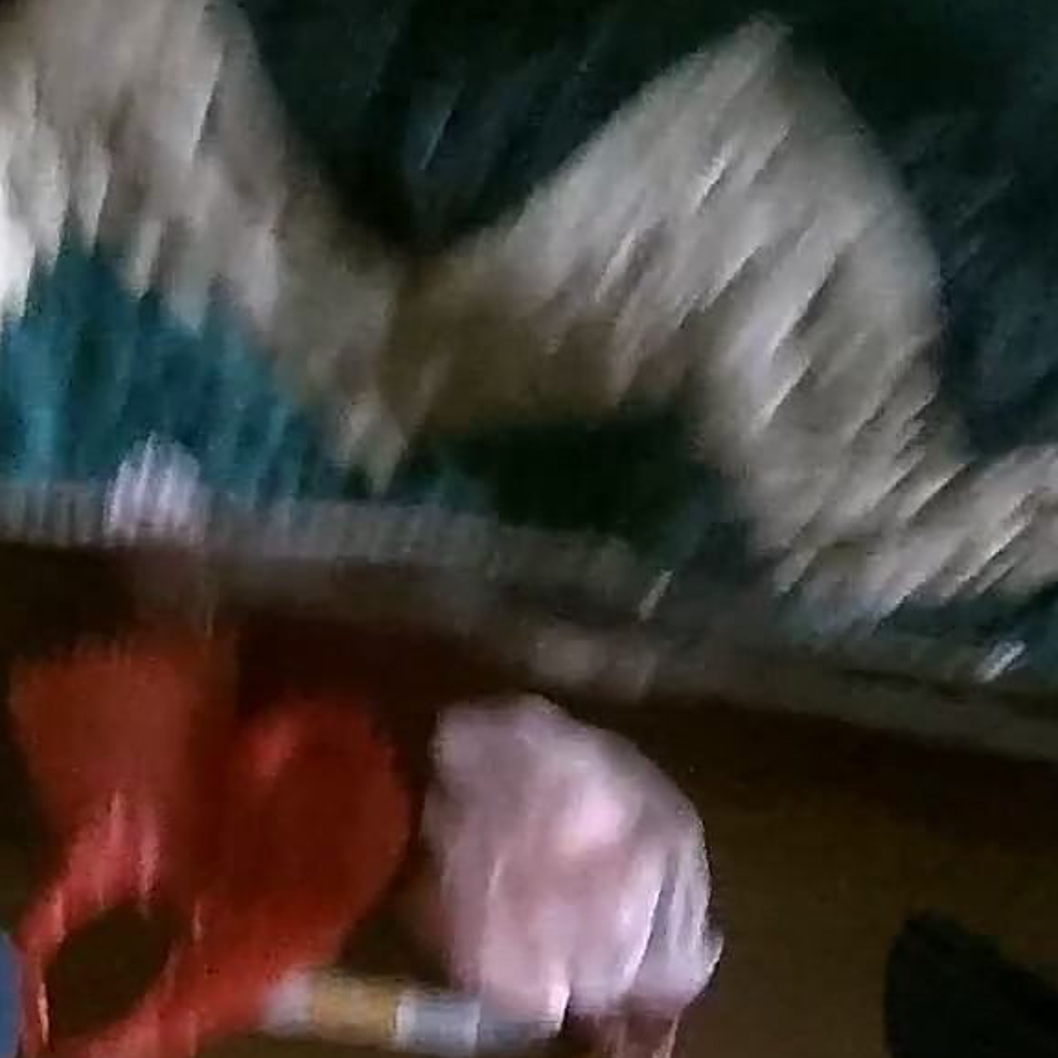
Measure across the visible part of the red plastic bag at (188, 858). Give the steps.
True span ≈ 13.6 cm
Endpoints: (59, 860), (401, 857)
Span in pixels = sqrt((401 - 59)^2 + (860 - 857)^2) = 342 px
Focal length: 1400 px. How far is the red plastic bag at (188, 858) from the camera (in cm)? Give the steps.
Depth = focal length * true span / span in pixels = 1400 * 13.6 / 342 = 55.7 cm
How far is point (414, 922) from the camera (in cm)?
54.4
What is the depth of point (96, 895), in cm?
53.7
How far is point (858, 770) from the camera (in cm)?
62.7
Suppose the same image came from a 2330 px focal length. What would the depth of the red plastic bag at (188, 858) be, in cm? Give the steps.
Depth = focal length * true span / span in pixels = 2330 * 13.6 / 342 = 92.7 cm
